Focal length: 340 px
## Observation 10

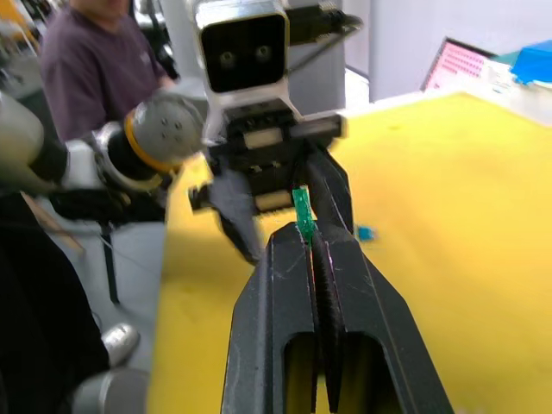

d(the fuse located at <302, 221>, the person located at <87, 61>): 98.9 centimetres
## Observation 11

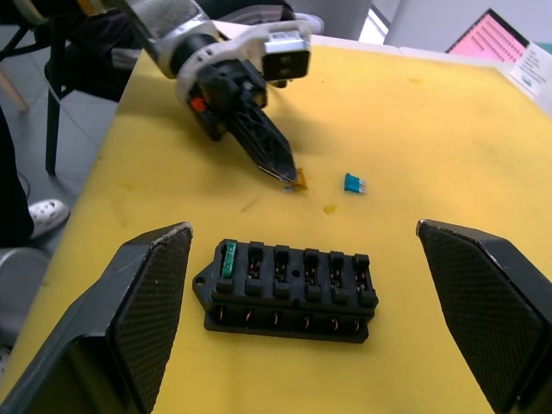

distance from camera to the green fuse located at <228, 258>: 17.9 centimetres
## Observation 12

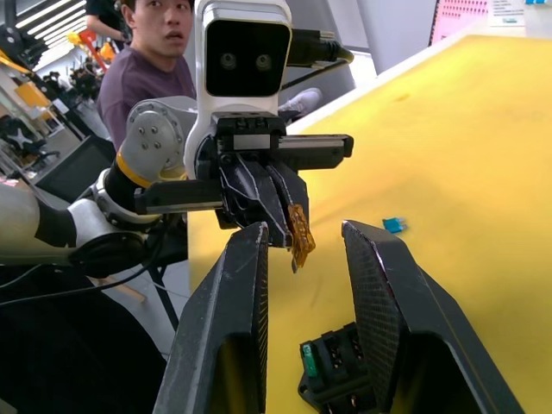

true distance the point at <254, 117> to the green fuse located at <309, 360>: 14.4 centimetres
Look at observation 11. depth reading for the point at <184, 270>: 9.5 centimetres
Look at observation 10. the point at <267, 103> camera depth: 18.6 centimetres
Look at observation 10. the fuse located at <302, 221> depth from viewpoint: 8.9 centimetres
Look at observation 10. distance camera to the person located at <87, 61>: 86.1 centimetres
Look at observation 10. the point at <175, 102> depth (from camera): 26.2 centimetres
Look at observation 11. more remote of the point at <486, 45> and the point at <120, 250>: the point at <486, 45>
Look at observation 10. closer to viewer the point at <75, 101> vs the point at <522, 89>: the point at <522, 89>
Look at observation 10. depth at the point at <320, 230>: 8.5 centimetres
